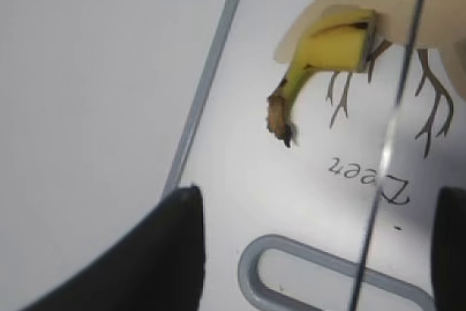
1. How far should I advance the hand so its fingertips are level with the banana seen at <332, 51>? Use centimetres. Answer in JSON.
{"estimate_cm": 18.3}
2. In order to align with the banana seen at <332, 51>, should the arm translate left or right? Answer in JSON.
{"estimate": "right"}
